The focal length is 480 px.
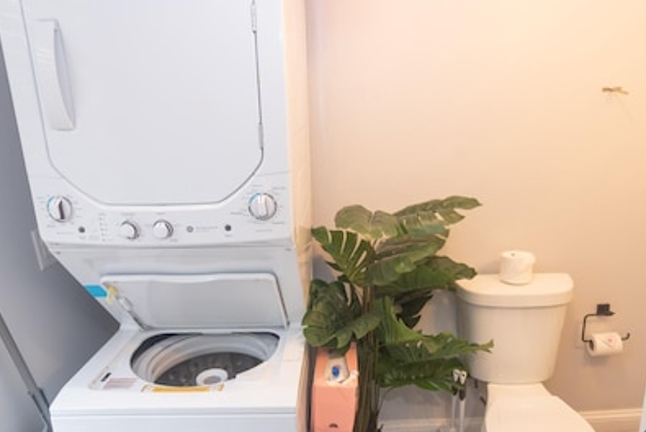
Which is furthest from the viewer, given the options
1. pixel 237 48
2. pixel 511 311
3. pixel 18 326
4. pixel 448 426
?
pixel 448 426

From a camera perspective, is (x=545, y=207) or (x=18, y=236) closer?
(x=18, y=236)

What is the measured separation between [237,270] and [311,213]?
1.47 ft

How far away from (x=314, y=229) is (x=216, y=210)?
410mm

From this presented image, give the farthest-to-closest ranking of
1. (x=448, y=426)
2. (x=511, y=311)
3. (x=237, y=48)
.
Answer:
(x=448, y=426) → (x=511, y=311) → (x=237, y=48)

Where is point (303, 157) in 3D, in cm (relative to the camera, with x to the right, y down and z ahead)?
(-5, -17, 142)

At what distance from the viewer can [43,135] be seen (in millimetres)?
1166

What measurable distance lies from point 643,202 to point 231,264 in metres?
1.58

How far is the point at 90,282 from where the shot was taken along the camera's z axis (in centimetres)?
137

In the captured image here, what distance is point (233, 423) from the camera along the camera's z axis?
1152 millimetres

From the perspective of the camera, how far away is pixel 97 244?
1222 mm

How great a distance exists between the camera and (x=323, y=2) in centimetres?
166

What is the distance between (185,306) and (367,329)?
54cm

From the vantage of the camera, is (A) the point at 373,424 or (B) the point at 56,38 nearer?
(B) the point at 56,38

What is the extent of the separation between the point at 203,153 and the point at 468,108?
102cm

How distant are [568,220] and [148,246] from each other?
1.51 meters

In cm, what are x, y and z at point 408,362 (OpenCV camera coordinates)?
(29, 50, 159)

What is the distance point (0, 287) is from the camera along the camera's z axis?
1323 mm

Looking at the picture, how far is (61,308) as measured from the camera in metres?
1.55

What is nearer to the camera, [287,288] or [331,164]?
[287,288]

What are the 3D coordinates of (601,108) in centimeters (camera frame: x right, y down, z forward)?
(102, -39, 172)

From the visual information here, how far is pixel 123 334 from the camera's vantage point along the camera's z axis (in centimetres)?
153

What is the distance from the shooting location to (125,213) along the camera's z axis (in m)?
1.19
